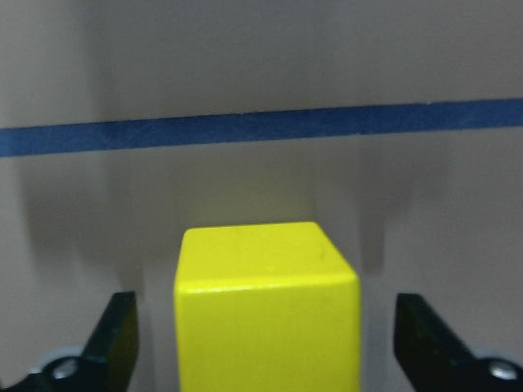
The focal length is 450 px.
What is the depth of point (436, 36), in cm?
16.2
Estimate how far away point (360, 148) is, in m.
0.169
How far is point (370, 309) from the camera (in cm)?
18.3
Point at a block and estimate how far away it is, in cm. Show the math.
Location: (268, 293)
Edges: (175, 307), (360, 307)
Size in pixels = 360 - 175 = 185 px
True size ≈ 5.1 cm
Distance from the camera = focal length * true size / size in pixels = 450 * 5.1 / 185 = 12.4 cm
